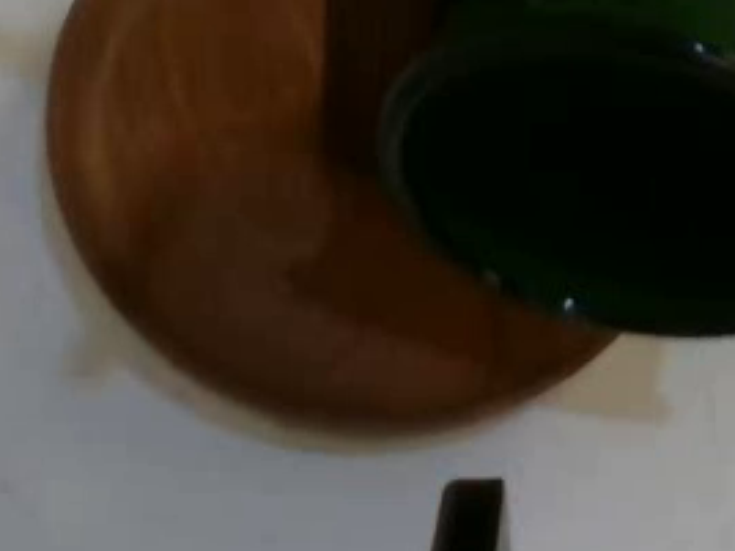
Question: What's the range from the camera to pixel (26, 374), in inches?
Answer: approximately 14.9in

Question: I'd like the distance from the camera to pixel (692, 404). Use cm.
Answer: approximately 37.8cm

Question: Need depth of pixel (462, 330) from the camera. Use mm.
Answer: approximately 379mm

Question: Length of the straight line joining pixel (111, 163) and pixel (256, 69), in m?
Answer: approximately 0.041m

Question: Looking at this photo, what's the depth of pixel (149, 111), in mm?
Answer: approximately 396mm

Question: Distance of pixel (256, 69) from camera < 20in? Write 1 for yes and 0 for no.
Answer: 1

